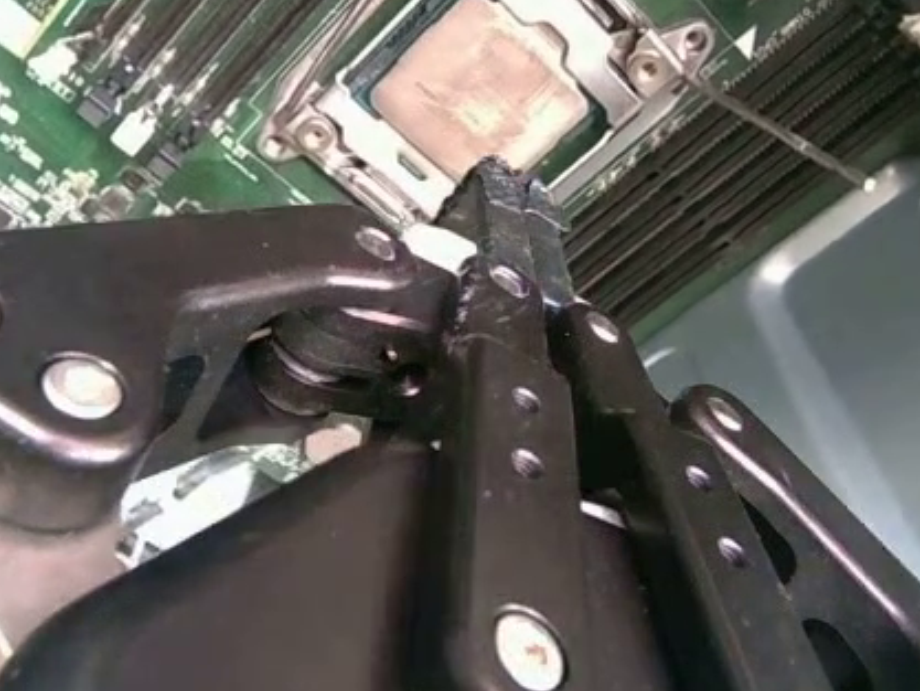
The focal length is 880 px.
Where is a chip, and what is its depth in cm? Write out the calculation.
Position in the image: (508, 100)
Opposite edges: (425, 34), (546, 156)
Span in pixels = √((546 - 425)² + (156 - 34)²) = 172 px
Physical span ≈ 4.3 cm
Depth = focal length × physical span / span in pixels = 880 × 4.3 / 172 = 22.0 cm
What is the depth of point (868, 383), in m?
0.199
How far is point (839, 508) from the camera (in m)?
0.109
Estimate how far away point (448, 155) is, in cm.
22.2
